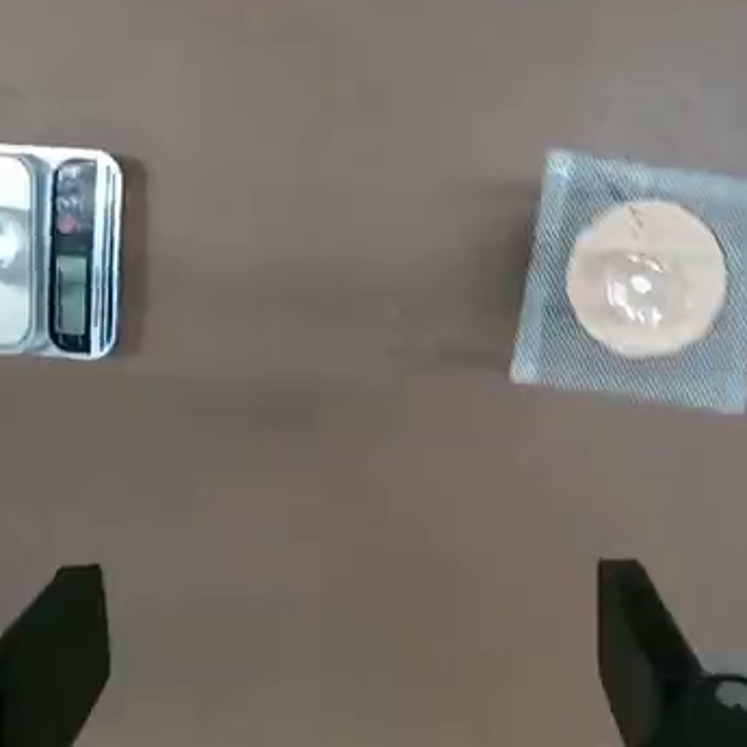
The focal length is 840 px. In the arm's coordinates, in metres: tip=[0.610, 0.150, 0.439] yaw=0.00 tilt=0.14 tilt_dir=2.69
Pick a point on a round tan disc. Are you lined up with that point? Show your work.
Round tan disc: at (646, 271)
Going straight down, the gripper lands at: (474, 318)
Gap right in the image ≈ 0.097 m
Gap up in the image ≈ 0.039 m
Image right, in the arm's axes = (cos(yaw), sin(yaw)) = (cos(0.00), sin(0.00)) = (1.000, 0.000)
Image up, in the arm's axes = (-sin(yaw), cos(yaw)) = (0.000, 1.000)
Move = gap right · image right + gap up · image up = 0.097 · (1.000, 0.000) + 0.039 · (0.000, 1.000) = (0.097, 0.039) m
Target = tip + move = (0.610, 0.150) + (0.097, 0.039) = (0.707, 0.189) m
Distance to move = √(0.097² + 0.039²) = 0.105 m
Lined up (within 0.02 m)? 0.105 ≥ 0.02, so no
